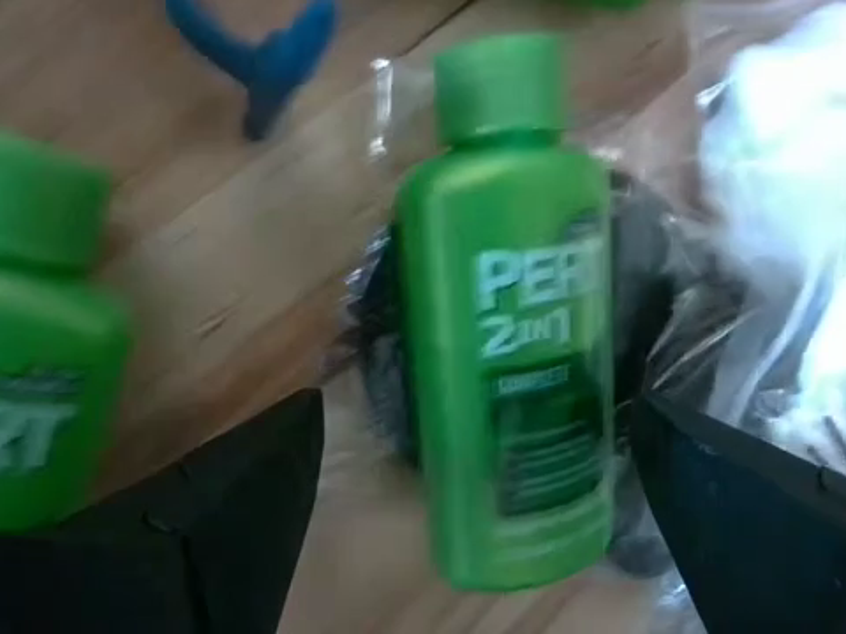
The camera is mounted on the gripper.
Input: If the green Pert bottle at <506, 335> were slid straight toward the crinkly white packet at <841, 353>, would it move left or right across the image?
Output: right
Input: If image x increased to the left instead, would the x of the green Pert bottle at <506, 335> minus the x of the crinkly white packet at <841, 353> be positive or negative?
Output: positive
